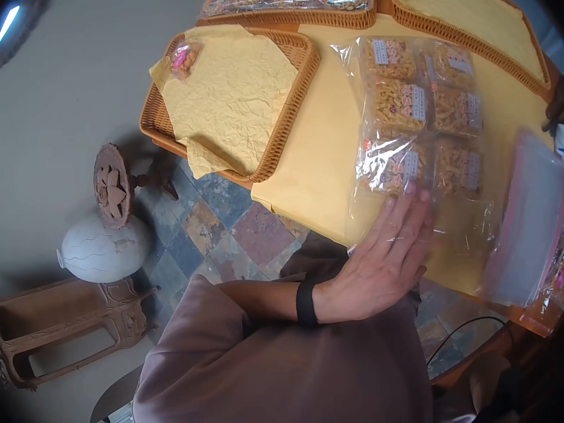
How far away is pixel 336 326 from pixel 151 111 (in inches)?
21.89

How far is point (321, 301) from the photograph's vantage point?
0.245m

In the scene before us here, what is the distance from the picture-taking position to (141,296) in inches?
55.50

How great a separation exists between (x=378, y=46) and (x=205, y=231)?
135.4 cm

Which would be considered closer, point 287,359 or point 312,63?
point 287,359

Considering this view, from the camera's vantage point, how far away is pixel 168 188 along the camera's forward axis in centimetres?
138.7

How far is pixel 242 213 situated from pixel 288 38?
103.4 centimetres

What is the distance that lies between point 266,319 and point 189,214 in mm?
1261

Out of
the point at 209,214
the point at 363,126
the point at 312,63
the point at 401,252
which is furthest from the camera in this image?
the point at 209,214

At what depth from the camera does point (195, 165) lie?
320mm

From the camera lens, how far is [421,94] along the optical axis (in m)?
0.189

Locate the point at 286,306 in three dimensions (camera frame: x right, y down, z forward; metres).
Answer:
(0.008, 0.133, 0.283)

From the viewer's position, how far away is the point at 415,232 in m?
0.193

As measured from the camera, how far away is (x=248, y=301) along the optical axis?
0.300 m

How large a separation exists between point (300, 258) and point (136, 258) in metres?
1.406

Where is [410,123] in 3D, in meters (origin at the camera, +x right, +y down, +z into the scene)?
(0.151, -0.100, 0.205)

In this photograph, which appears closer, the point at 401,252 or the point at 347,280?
the point at 401,252

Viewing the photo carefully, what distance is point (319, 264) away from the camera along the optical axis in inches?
17.49

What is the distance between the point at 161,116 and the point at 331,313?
50.6 centimetres

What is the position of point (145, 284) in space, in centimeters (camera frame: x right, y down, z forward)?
(-119.8, 66.2, 155.9)

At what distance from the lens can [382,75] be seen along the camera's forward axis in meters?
0.210

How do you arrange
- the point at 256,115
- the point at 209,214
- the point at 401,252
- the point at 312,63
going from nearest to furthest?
1. the point at 401,252
2. the point at 312,63
3. the point at 256,115
4. the point at 209,214
